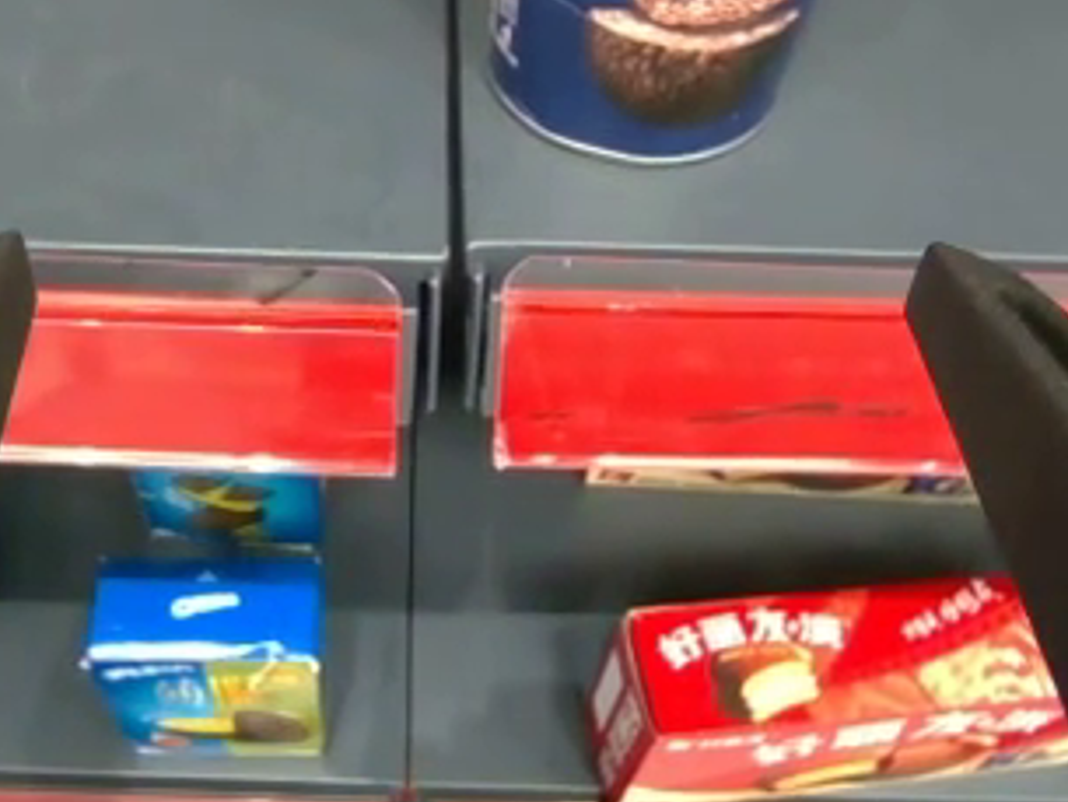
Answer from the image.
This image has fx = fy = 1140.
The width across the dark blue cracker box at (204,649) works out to 9.7 centimeters.
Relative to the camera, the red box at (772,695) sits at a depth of 49.2 centimeters.
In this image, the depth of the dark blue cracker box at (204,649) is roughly 47.5 centimeters.
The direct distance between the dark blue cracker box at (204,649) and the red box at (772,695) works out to 24.5 centimeters.
